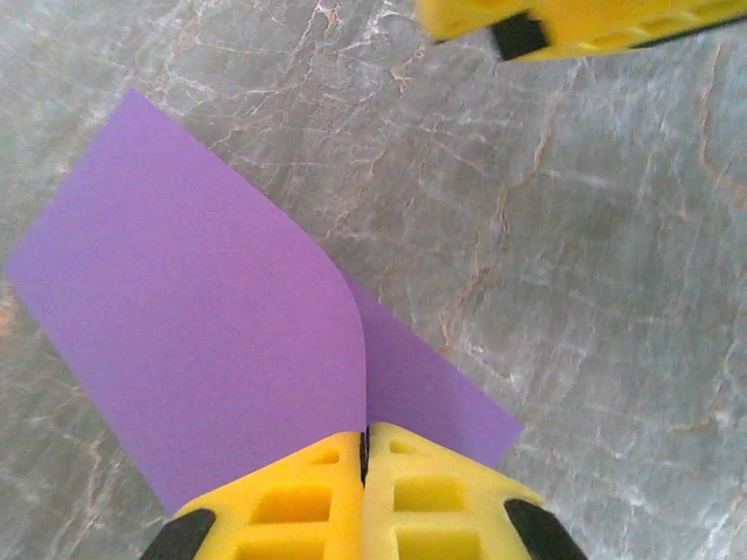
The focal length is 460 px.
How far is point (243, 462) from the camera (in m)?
0.149
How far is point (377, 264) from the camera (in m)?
0.168
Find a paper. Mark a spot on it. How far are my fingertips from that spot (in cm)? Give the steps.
Where the fingertips would meet: pixel (373, 451), depth: about 9.4 cm
Paper: pixel (208, 327), depth: about 16.7 cm
Forward = object depth - fingertip depth = 16.7 - 9.4 = 7.3 cm
Right of the fingertips: about -6.0 cm
Down from the fingertips: about -1.8 cm
Total distance = sqrt(forward^2 + right^2 + down^2) = sqrt(7.3^2 + (-6.0)^2 + (-1.8)^2) = 9.6 cm
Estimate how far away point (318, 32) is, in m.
0.213
